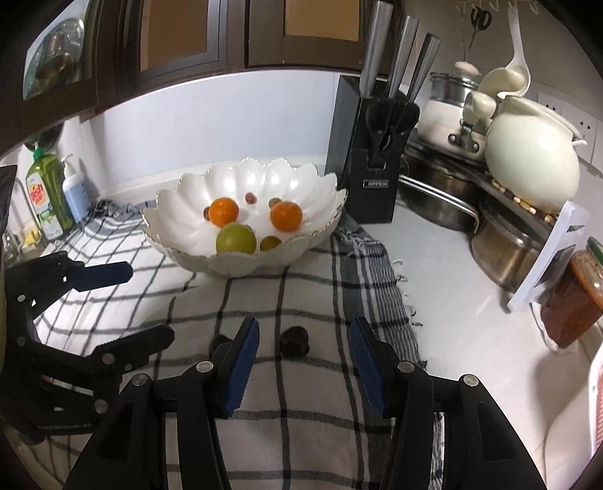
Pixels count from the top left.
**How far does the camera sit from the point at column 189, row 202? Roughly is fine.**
Looking through the camera, the point at column 189, row 202 is about 35 cm away.

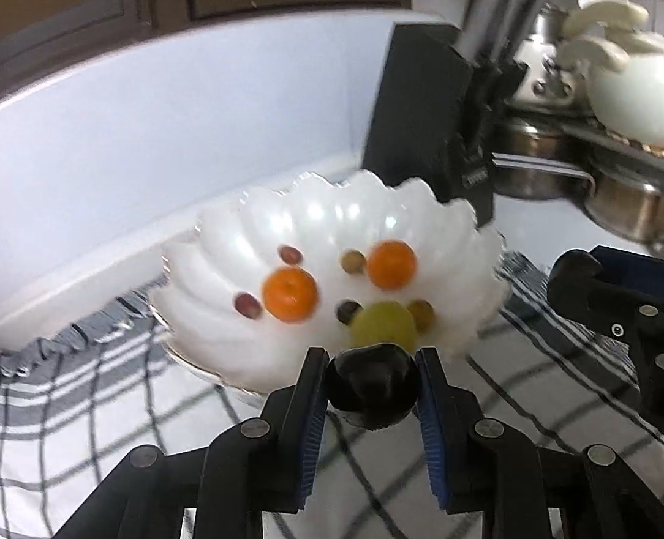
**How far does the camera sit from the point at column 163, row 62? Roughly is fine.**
Looking through the camera, the point at column 163, row 62 is about 31 cm away.

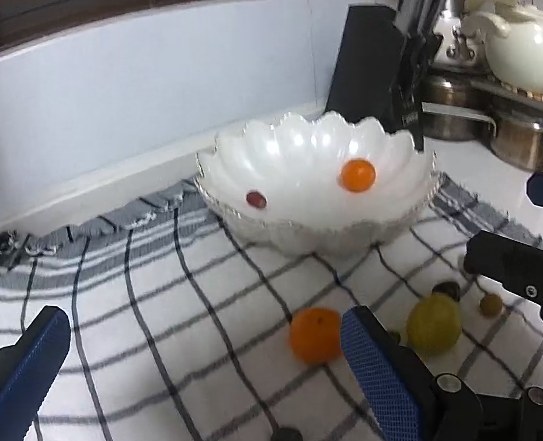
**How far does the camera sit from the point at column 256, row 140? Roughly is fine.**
Looking through the camera, the point at column 256, row 140 is about 50 cm away.

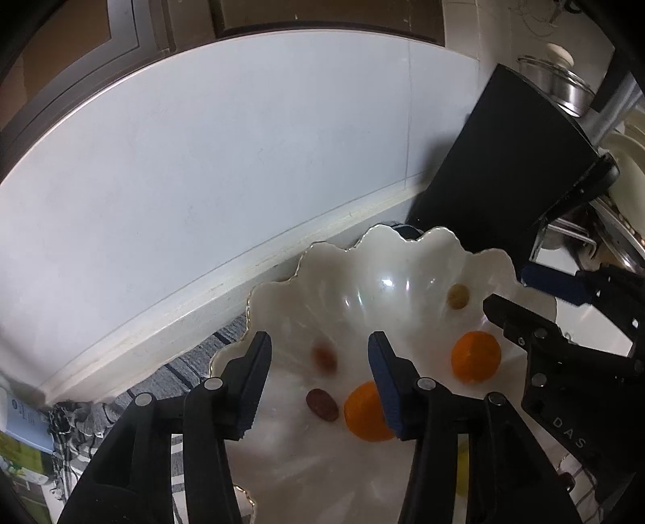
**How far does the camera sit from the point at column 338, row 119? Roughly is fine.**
Looking through the camera, the point at column 338, row 119 is about 19 cm away.

